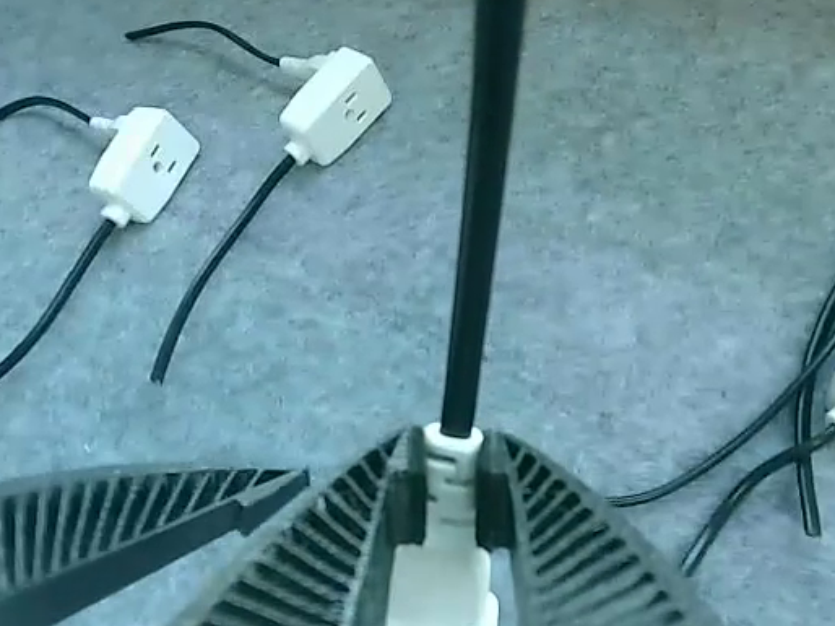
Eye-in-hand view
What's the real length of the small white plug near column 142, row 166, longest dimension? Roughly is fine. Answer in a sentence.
I make the small white plug near column 142, row 166 about 6 centimetres.
